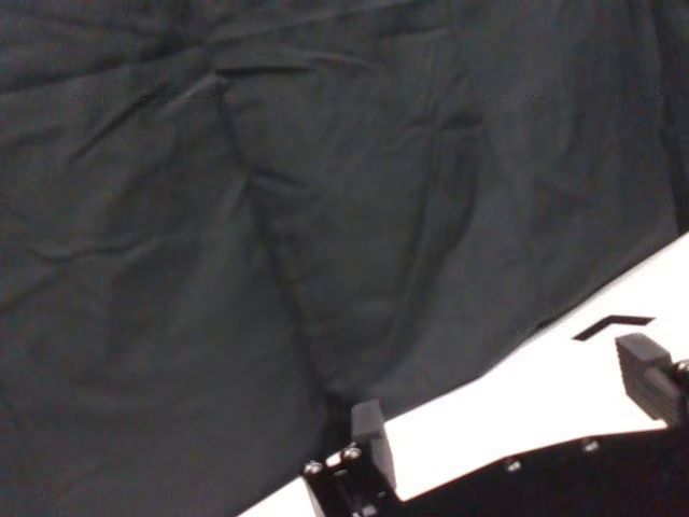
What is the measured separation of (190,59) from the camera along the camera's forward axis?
1.202ft

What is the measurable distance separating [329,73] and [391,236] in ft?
0.365

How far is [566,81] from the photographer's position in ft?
1.606

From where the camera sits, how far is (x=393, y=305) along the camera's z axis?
1.449ft

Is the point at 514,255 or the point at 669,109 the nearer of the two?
the point at 514,255

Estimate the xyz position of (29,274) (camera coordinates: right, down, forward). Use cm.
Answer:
(-15.5, 0.2, 31.5)

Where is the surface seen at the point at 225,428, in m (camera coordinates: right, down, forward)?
(-0.076, 0.094, 0.389)

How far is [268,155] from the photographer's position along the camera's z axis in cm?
39.8

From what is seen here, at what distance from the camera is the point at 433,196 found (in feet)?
1.456

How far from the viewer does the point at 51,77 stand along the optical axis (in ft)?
1.034

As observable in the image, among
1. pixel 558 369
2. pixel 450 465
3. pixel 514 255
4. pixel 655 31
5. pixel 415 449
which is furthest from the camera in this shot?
pixel 655 31

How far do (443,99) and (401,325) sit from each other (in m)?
0.157

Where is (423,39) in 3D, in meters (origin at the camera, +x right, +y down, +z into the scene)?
(0.047, -0.154, 0.432)

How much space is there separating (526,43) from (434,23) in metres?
0.080

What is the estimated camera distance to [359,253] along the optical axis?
16.85 inches

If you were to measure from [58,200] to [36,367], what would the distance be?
0.083 m

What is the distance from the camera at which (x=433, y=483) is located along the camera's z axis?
35.7 cm

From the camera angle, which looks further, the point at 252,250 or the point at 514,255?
the point at 514,255

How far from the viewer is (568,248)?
1.670 feet

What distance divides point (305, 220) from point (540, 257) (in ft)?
0.629

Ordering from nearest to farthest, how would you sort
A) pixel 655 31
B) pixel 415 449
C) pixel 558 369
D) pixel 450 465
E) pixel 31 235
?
1. pixel 31 235
2. pixel 450 465
3. pixel 415 449
4. pixel 558 369
5. pixel 655 31

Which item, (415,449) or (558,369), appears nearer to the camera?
(415,449)

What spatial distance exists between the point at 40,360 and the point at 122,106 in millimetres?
135
